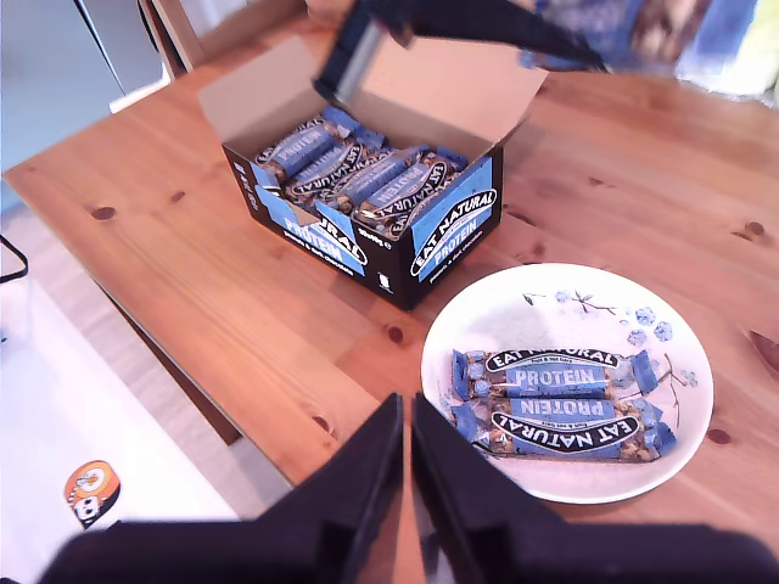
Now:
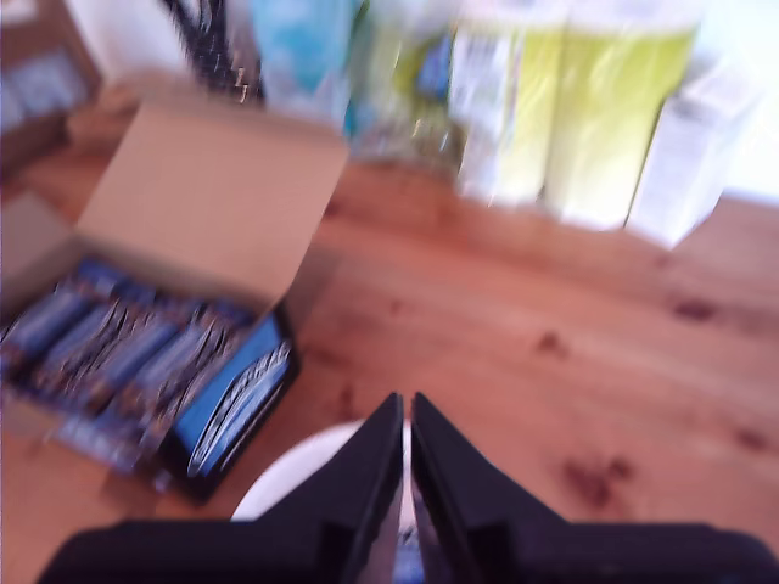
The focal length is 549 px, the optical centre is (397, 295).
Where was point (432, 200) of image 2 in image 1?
[645, 87]
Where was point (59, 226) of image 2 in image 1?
[313, 73]
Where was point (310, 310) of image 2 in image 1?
[511, 175]
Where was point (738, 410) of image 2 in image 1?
out of view
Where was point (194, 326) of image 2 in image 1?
[418, 165]
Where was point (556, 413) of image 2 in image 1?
[750, 291]
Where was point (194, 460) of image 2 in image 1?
[416, 262]
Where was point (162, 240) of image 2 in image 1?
[398, 89]
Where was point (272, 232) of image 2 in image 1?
[498, 86]
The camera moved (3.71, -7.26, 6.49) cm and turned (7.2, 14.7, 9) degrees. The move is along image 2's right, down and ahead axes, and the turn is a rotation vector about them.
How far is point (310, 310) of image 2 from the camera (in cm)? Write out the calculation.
Same point in image 1: (511, 175)
Lens distortion: small
Corrected for the turn = (511, 175) rotated by (-7.2, -14.7, -9) degrees = (354, 242)
Shift in y = 242 - 310 = -68 px
Pixels from centre = 242 - 295 = -53 px
Depth = (focal length × move down - pixels from centre × move ahead) / shift = (549 × (-7.26) - (-53) × 6.49) / (-68) = (-3985.74 - (-343.97)) / (-68) = -3641.77 / (-68) = 53.6 cm
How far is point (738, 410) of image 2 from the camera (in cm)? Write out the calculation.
Same point in image 1: out of view, so can't triangulate
Depth ≈ 43.4 cm
